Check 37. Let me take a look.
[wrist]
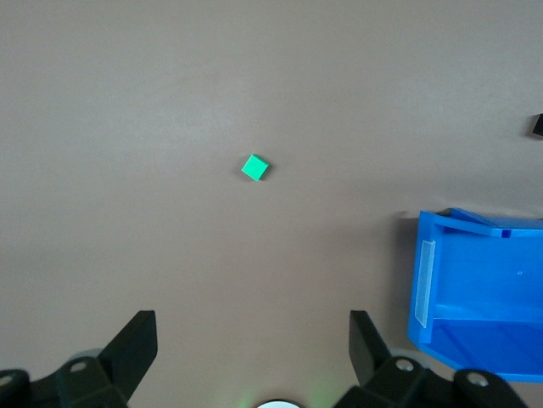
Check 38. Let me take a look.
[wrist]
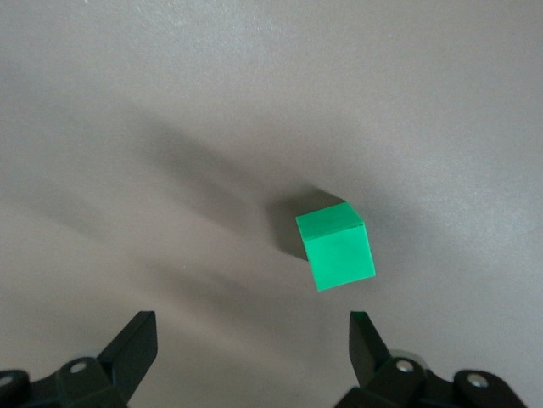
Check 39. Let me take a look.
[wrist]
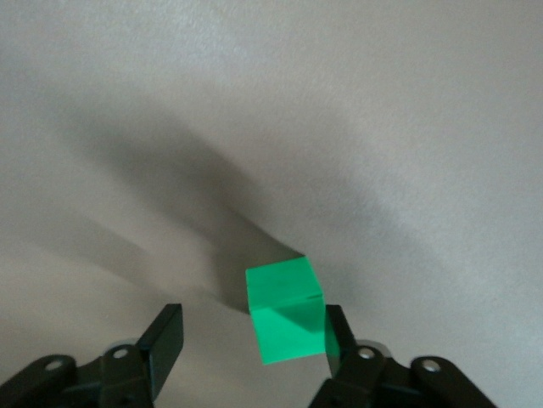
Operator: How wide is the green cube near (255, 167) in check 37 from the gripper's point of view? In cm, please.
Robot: The green cube near (255, 167) in check 37: about 3.6 centimetres.
